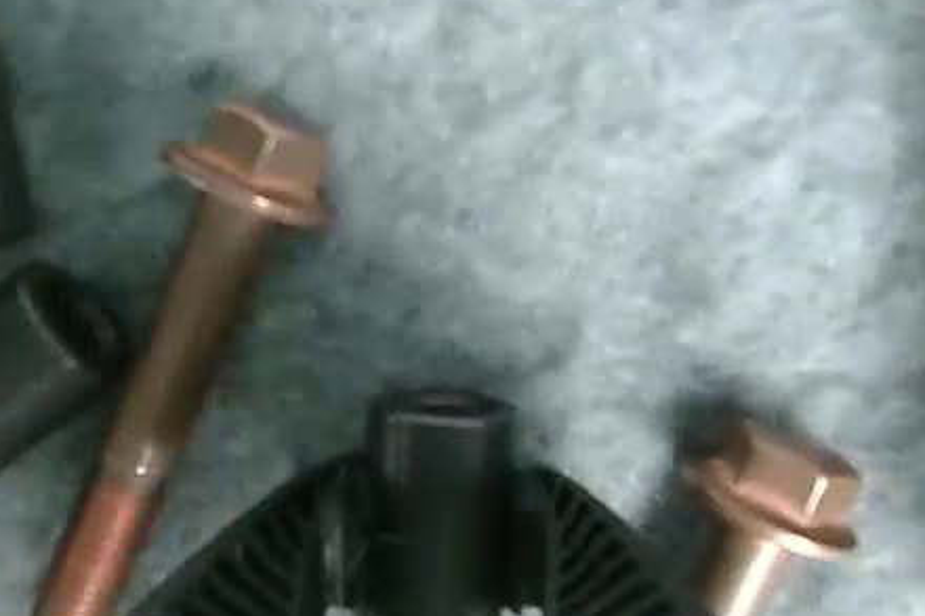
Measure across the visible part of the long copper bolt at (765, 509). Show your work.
Actual size: about 1.9 cm
Endpoints: (704, 561), (833, 452)
Size in the image = sqrt((833 - 704)^2 + (561 - 452)^2) = 169 px
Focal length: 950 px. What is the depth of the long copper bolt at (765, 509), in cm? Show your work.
Distance = focal length * actual size / size in the image = 950 * 1.9 / 169 = 10.7 cm
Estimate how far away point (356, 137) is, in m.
0.116
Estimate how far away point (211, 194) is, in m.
0.107
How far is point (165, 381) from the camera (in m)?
0.112
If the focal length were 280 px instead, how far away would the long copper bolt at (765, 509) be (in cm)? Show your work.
Distance = focal length * actual size / size in the image = 280 * 1.9 / 169 = 3.1 cm
